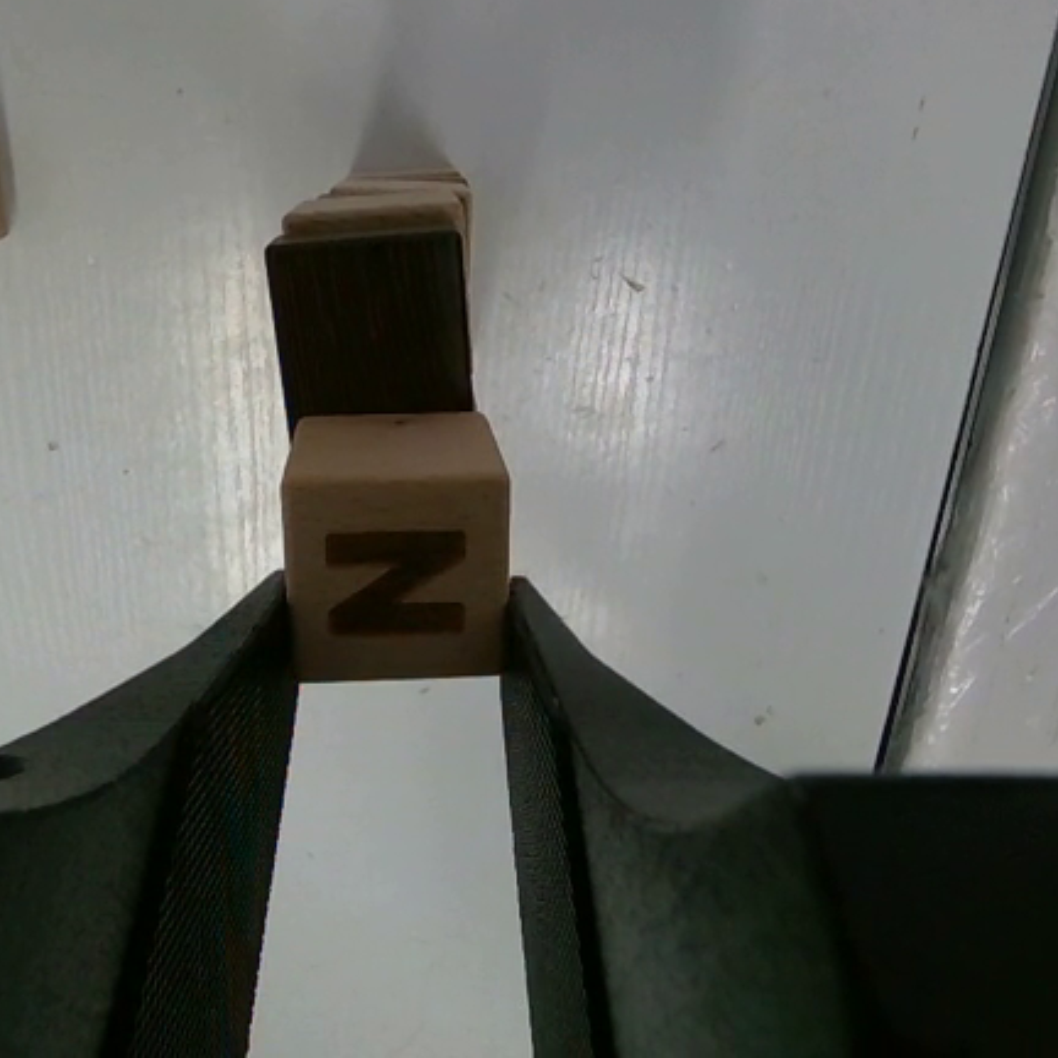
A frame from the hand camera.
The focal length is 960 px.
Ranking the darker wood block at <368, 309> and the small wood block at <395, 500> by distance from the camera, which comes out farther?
The darker wood block
